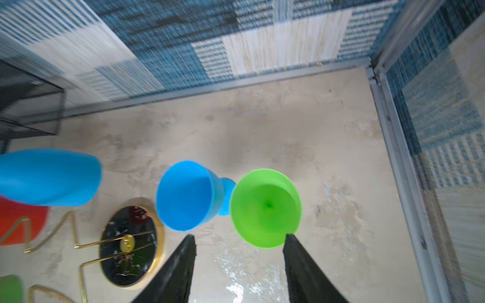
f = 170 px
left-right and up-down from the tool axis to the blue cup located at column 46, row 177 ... left: 25.4 centimeters / down: 4.5 centimeters
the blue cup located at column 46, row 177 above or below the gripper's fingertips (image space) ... above
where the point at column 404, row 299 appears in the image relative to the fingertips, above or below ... below
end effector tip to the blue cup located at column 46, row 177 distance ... 28.7 centimeters
